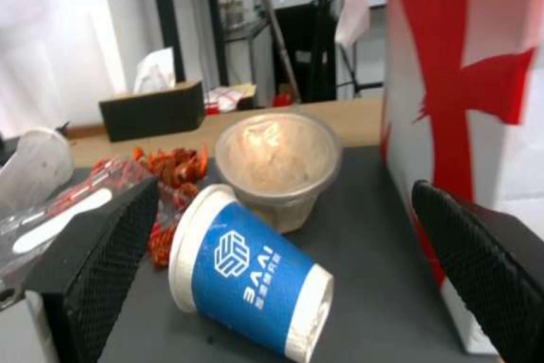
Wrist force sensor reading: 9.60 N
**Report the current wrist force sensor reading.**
9.60 N

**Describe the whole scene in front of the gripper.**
A blue and white paper cup lies tipped over on a dark surface between the gripper's two black fingers, with a round translucent container just behind it. Clear plastic packaging and some reddish-orange items are on the left, and a large red and white object stands on the right. A dark tissue box sits farther back, with a blurry room behind it.

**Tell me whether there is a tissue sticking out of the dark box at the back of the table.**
Yes, a white tissue is sticking out of the dark box.

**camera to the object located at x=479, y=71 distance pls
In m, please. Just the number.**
0.174

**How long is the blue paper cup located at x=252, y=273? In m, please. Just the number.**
0.135

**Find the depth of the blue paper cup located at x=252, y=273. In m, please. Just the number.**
0.234

